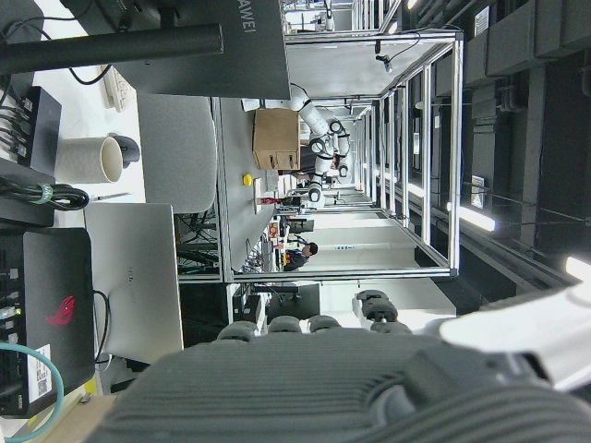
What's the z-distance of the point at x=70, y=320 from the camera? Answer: Approximately 28.0 inches.
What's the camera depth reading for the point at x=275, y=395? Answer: Approximately 3.6 inches.
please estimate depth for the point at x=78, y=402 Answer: Approximately 30.2 inches.
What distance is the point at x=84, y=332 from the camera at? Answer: Approximately 29.3 inches.
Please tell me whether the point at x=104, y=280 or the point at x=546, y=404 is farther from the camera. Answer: The point at x=104, y=280.
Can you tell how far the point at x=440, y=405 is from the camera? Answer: Approximately 2.9 inches.
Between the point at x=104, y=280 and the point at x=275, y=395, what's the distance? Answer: Approximately 34.8 inches.
